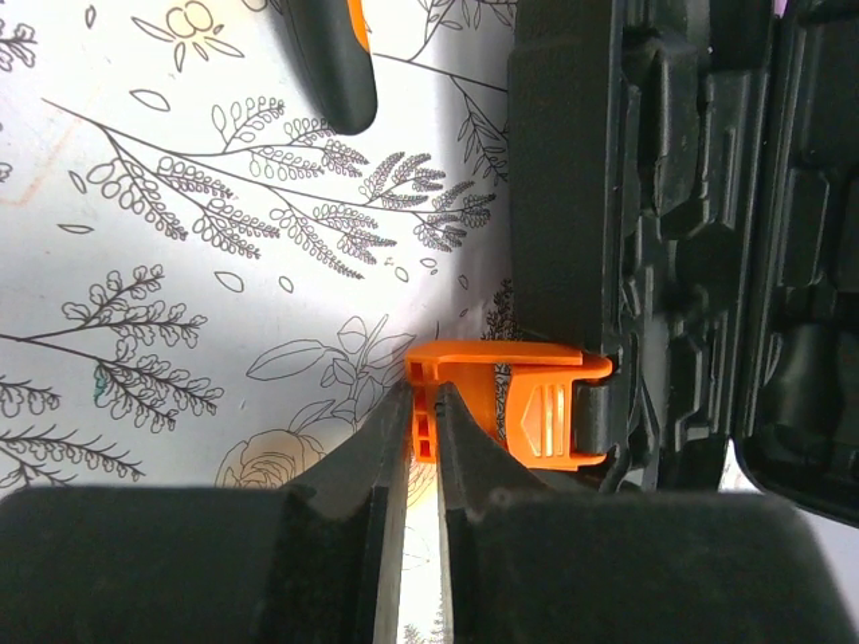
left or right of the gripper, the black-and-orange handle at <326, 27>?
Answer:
Relative to the gripper, the black-and-orange handle at <326, 27> is on the left.
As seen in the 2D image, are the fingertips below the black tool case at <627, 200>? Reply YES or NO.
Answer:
YES.
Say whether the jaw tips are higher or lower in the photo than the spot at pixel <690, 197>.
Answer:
The jaw tips are lower in the photo.
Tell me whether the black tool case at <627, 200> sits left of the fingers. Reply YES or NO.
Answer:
NO
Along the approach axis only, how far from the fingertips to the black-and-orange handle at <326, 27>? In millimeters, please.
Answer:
Depth-wise, along the approach, the black-and-orange handle at <326, 27> lies in front of the fingers by 29 mm.
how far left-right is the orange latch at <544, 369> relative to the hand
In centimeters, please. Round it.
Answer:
Measured left/right from the fingertips, the orange latch at <544, 369> sits 3 cm to the right.
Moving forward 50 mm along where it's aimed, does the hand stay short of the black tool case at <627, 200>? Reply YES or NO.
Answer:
NO
